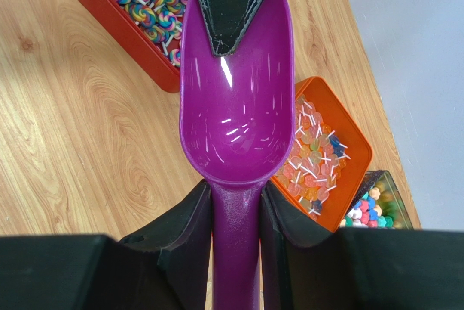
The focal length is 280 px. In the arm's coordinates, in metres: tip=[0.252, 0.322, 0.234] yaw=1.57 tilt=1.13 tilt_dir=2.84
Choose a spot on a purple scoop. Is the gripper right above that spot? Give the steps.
Purple scoop: pixel (234, 116)
Where the gripper would land: (233, 185)
Gap right in the image ≈ -0.001 m
Gap up in the image ≈ 0.037 m
Image right, in the arm's axes = (cos(yaw), sin(yaw)) = (cos(1.57), sin(1.57)) = (0.001, 1.000)
Image up, in the arm's axes = (-sin(yaw), cos(yaw)) = (-1.000, 0.001)
Move = gap right * image right + gap up * image up = -0.001 * (0.001, 1.000) + 0.037 * (-1.000, 0.001) = (-0.037, -0.001) m
New position = tip + move = (0.252, 0.322) + (-0.037, -0.001) = (0.215, 0.321) m
Distance to move = sqrt((-0.037)^2 + (-0.001)^2) = 0.037 m
Lined up (within 0.02 m)? 0.037 >= 0.02, so no
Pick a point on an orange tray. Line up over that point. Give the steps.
Orange tray: pixel (353, 132)
Where the gripper would land: (233, 185)
Gap right in the image ≈ 0.340 m
Gap up in the image ≈ 0.106 m
Image right, in the arm's axes = (cos(yaw), sin(yaw)) = (cos(1.57), sin(1.57)) = (0.001, 1.000)
Image up, in the arm's axes = (-sin(yaw), cos(yaw)) = (-1.000, 0.001)
Move = gap right * image right + gap up * image up = 0.340 * (0.001, 1.000) + 0.106 * (-1.000, 0.001) = (-0.106, 0.340) m
New position = tip + move = (0.252, 0.322) + (-0.106, 0.340) = (0.146, 0.662) m
Distance to move = sqrt((-0.106)^2 + 0.340^2) = 0.356 m
Lined up before the move (within 0.02 m)? 0.356 >= 0.02, so no
